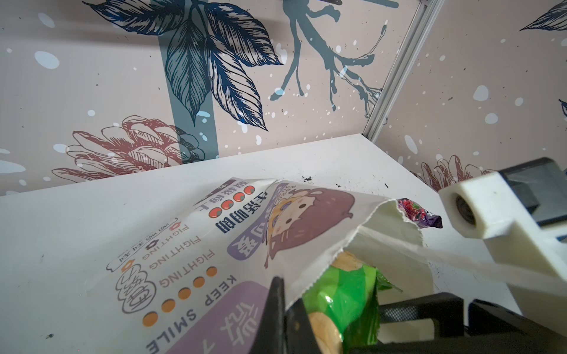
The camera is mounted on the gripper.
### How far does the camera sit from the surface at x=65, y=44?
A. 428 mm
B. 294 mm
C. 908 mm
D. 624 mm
B

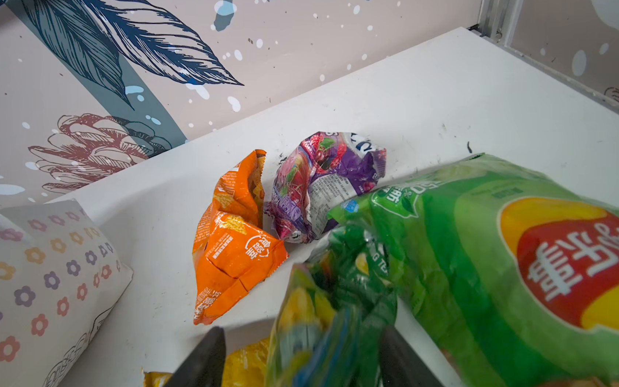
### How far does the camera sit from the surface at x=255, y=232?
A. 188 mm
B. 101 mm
A

